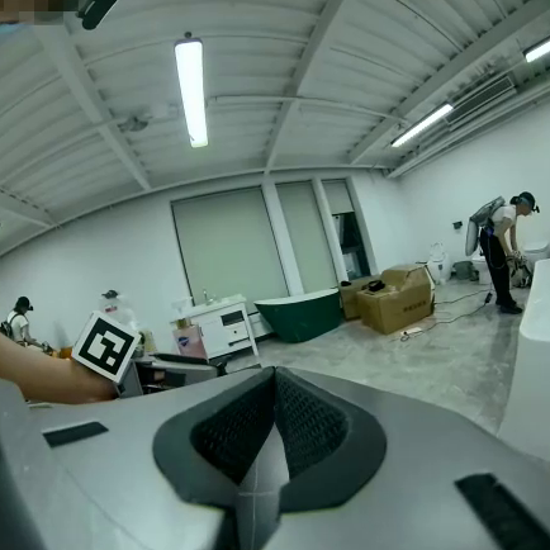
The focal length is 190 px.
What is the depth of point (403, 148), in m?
3.11
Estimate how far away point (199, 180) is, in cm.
268.2
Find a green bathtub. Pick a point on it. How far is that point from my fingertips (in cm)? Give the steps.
Where the fingertips would meet: pixel (265, 366), depth ≈ 10.7 cm
Green bathtub: pixel (298, 319), depth ≈ 247.0 cm
Forward = object depth - fingertip depth = 247.0 - 10.7 = 236.3 cm
Right of the fingertips ≈ 28.7 cm
Down from the fingertips ≈ 51.6 cm
Straight-line distance = √(forward² + right² + down²) = √(236.3² + 28.7² + 51.6²) = 243.6 cm
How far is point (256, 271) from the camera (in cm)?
312.6
